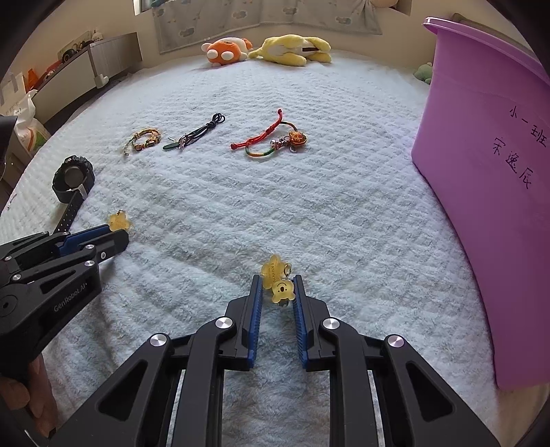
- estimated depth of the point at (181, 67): 54.3 cm
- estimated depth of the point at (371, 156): 21.0 cm
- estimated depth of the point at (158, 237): 14.5 cm
